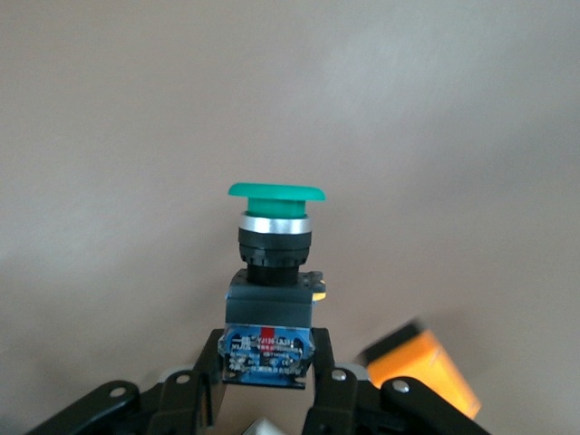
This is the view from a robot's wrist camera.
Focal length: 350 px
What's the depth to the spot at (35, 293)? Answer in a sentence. Its depth is about 37.8 cm.
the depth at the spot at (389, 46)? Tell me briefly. Roughly 32.3 cm.
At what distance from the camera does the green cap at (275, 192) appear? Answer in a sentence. The camera is 12.9 cm from the green cap at (275, 192).
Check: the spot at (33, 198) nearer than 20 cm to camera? No.
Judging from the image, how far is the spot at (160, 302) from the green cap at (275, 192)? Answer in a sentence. They're about 30.0 cm apart.
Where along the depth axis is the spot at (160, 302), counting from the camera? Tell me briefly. Roughly 37.7 cm from the viewpoint.
